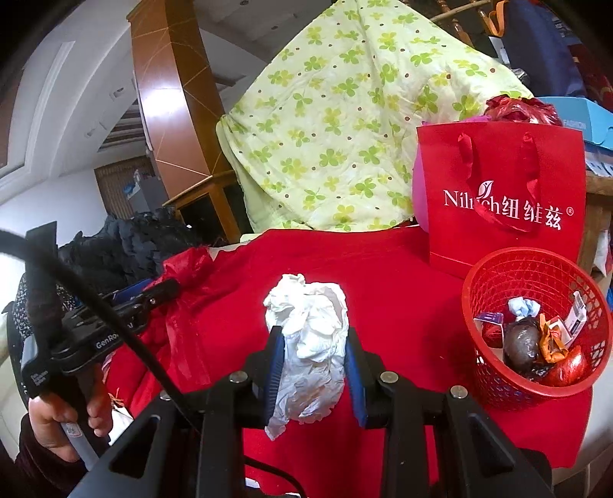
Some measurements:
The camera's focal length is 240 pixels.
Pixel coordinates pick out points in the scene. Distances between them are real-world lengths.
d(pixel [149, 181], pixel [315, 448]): 4.813 metres
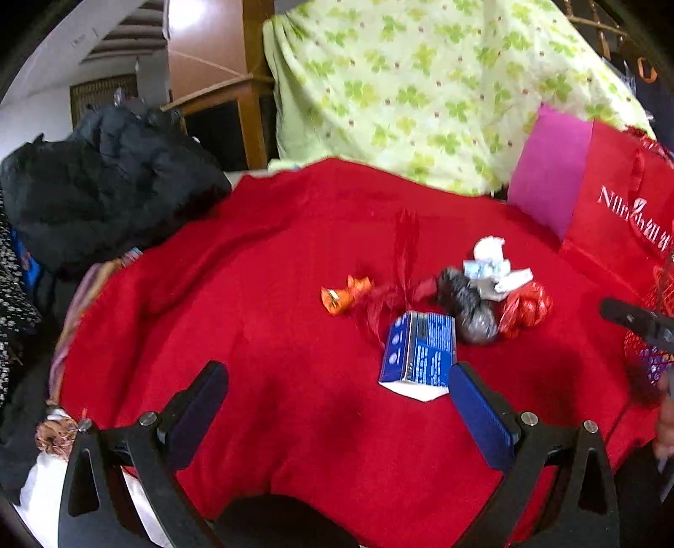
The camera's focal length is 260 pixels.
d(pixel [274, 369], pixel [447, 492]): 0.228 metres
